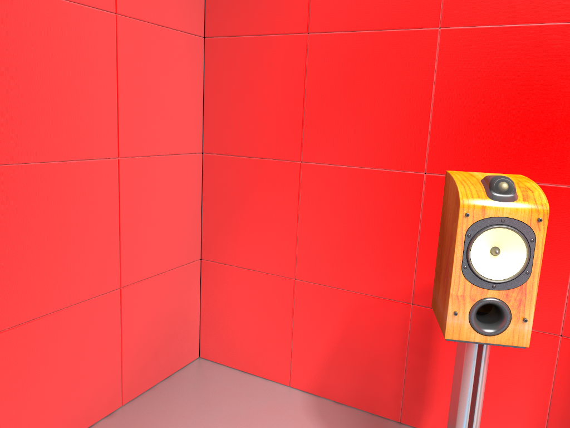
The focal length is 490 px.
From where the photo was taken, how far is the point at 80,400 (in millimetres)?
1799

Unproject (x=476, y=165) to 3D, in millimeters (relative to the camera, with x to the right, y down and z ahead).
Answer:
(660, -168, 1698)

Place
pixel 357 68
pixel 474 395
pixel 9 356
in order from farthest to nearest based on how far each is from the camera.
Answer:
pixel 357 68 → pixel 9 356 → pixel 474 395

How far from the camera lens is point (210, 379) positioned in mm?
2234

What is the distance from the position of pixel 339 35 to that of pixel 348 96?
0.23 m

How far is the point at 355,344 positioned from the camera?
6.61ft

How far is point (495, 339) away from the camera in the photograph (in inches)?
48.4

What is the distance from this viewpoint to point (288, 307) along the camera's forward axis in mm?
2142

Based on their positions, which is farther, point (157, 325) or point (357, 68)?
point (157, 325)

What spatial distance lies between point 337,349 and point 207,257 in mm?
732

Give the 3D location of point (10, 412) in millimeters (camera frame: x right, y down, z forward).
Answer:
(-863, 622, 1551)

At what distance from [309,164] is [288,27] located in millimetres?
547

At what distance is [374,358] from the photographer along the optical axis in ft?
6.51

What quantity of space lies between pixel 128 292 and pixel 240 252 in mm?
516

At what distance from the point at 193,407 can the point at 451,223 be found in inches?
52.6

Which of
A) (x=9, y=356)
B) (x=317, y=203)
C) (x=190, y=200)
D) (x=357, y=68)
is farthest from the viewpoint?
(x=190, y=200)

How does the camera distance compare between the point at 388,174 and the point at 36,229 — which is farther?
the point at 388,174

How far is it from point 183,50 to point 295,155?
0.63 metres

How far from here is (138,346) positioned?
6.67 feet

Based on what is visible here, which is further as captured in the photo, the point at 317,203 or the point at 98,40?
the point at 317,203

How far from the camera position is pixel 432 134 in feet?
5.75

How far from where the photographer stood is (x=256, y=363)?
226 centimetres

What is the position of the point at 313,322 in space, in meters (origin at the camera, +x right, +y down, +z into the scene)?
(0.12, 0.46, 2.09)
